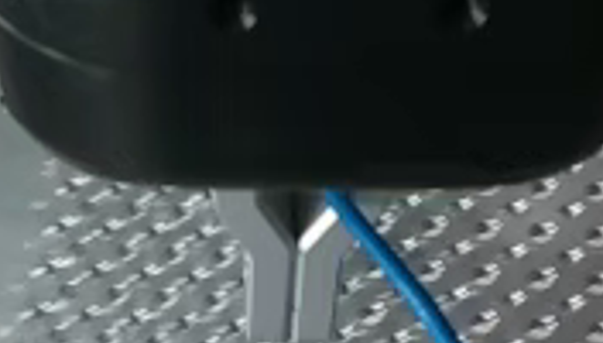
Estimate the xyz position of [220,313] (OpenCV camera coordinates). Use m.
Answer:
(-0.030, 0.054, 0.391)

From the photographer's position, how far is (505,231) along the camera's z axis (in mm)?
401

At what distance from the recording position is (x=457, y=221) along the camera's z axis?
0.405m

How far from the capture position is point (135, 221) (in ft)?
1.372

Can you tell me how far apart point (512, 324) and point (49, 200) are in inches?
7.56

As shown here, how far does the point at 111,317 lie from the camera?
0.395m

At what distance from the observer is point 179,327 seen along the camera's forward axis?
1.281ft

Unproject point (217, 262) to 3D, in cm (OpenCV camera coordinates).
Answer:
(-3.3, 3.5, 40.6)

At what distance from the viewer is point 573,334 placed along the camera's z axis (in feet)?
1.231

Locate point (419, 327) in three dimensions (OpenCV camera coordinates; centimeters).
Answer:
(4.3, 5.7, 38.1)

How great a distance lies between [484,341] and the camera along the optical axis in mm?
376

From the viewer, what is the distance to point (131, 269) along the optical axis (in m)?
0.406

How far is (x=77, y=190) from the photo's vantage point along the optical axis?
1.414ft
